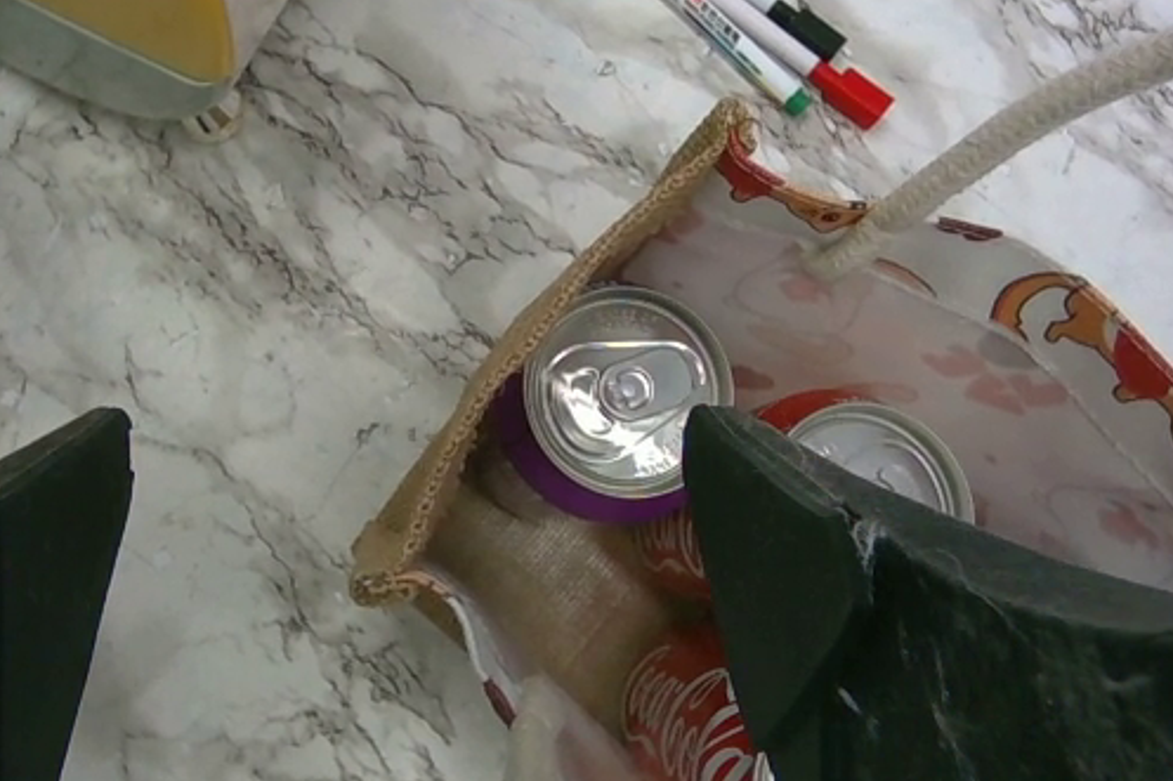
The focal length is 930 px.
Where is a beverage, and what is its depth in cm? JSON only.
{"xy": [591, 421], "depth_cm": 23.0}
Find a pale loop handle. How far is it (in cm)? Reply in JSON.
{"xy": [1150, 62], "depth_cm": 13.8}
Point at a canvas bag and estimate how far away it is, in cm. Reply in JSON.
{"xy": [952, 322], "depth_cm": 23.2}
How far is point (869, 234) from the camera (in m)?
0.209
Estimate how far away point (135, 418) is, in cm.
33.9
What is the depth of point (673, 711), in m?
0.262
